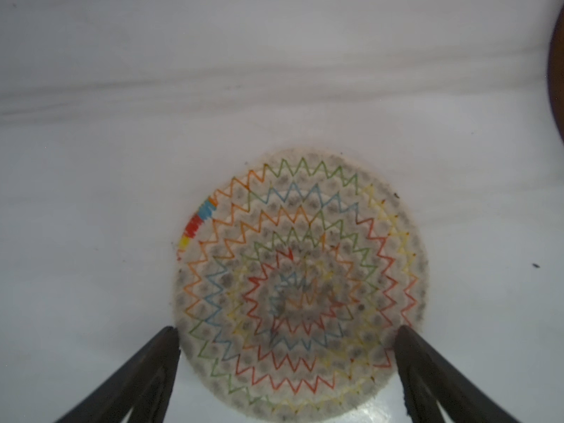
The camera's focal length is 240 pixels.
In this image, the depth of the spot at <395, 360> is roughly ninety-seven millimetres.
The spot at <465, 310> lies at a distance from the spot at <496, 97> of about eighty-four millimetres.
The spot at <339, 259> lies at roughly ninety-four millimetres from the camera.
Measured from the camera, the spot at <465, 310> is one hundred one millimetres away.
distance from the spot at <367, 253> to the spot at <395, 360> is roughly forty-three millimetres
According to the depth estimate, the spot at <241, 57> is ninety-two millimetres from the camera.
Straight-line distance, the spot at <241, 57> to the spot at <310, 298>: ninety-two millimetres.
